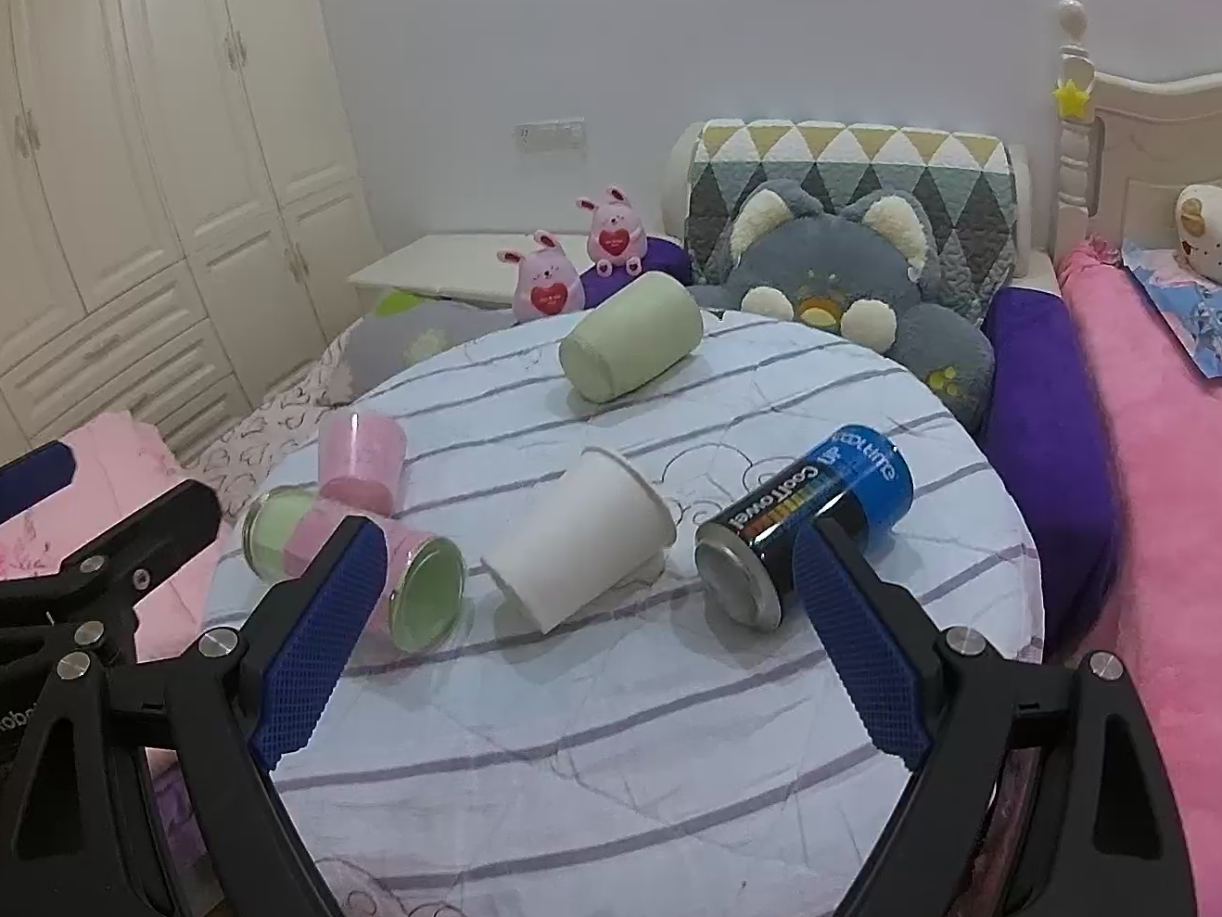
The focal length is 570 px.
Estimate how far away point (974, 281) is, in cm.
82.8
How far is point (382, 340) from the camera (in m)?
1.36
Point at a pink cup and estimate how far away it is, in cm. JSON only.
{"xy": [362, 451], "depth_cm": 37.1}
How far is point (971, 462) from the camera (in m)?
0.32
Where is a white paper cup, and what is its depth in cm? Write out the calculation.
Location: (604, 522)
Edge pixels: (515, 602), (646, 480)
Span in the image = sqrt((646 - 515)**2 + (602 - 480)**2) = 179 px
Real span ~ 8.9 cm
Depth = focal length * real span / span in the image = 570 * 8.9 / 179 = 28.3 cm
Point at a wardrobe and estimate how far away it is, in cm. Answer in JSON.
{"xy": [109, 199], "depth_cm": 125.7}
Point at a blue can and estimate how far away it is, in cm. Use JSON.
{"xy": [856, 476], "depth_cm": 26.1}
